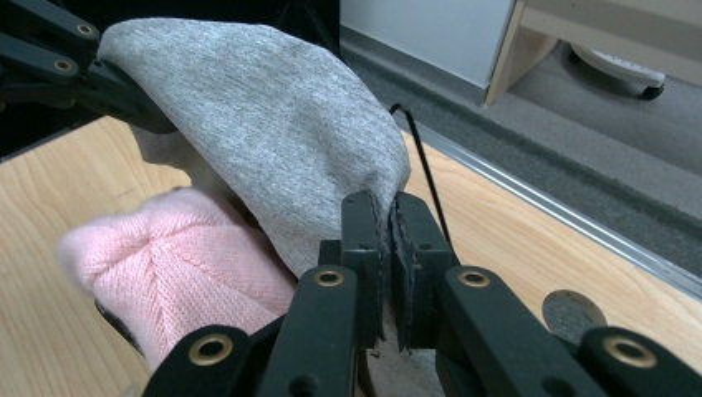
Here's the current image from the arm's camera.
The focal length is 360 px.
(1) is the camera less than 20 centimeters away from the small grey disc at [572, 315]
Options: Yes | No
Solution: No
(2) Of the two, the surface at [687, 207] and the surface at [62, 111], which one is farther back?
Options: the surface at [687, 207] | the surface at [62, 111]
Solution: the surface at [62, 111]
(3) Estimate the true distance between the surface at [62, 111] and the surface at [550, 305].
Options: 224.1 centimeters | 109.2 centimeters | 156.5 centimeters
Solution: 156.5 centimeters
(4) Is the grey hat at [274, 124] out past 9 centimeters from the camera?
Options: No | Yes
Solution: Yes
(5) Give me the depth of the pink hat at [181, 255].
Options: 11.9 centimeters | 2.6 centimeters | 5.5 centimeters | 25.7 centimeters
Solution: 11.9 centimeters
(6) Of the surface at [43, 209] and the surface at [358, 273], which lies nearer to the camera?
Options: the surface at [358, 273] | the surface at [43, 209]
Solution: the surface at [358, 273]
